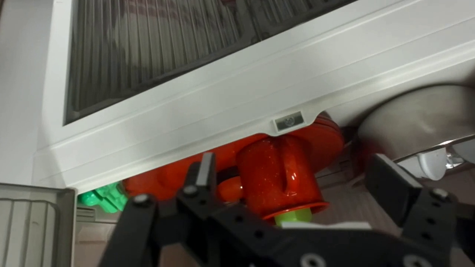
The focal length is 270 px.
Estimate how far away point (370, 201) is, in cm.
39.5
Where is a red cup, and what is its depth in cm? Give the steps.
Position in the image: (281, 190)
Edge pixels: (261, 139), (289, 211)
Size in the image = sqrt((289 - 261)^2 + (211 - 139)^2) = 77 px
Physical size ≈ 7.9 cm
Distance from the camera = focal length * physical size / size in the image = 270 * 7.9 / 77 = 27.7 cm
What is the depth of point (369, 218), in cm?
38.7
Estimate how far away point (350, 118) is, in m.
0.326
